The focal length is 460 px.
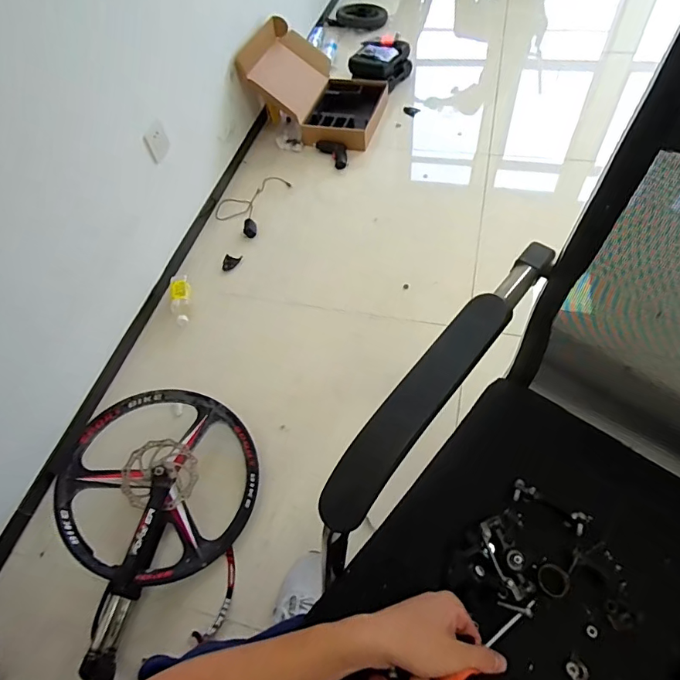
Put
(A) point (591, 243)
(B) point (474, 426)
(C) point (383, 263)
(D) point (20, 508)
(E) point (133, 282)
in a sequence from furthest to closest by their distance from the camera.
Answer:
(C) point (383, 263)
(E) point (133, 282)
(D) point (20, 508)
(B) point (474, 426)
(A) point (591, 243)

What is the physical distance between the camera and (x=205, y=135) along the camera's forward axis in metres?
1.57

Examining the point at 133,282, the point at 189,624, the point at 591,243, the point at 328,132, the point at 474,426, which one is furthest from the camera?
the point at 328,132

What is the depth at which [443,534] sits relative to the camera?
1.816 feet

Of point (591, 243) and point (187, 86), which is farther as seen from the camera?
point (187, 86)

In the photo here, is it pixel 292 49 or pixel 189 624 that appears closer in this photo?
pixel 189 624

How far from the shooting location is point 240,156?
5.804 feet

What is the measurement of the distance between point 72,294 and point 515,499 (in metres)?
1.04

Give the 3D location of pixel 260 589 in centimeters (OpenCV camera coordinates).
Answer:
(-15.9, 50.0, 92.0)

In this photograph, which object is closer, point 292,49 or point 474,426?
point 474,426

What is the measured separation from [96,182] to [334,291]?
2.231 ft

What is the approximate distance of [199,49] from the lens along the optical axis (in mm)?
1460

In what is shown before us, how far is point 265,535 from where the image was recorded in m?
0.97

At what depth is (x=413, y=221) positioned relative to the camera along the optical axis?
1.50 m

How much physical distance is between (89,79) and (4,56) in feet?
0.99

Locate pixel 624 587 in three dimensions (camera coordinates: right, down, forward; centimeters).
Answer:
(30.7, 26.7, 49.4)

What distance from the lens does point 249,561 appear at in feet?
3.11

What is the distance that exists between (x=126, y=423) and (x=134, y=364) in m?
0.24

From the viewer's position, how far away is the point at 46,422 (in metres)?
1.06

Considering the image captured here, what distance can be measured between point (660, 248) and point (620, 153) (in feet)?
0.62

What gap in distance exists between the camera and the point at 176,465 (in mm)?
989

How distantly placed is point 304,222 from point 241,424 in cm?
75.7

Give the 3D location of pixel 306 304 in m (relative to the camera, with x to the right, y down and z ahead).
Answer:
(-0.100, -0.104, 1.361)
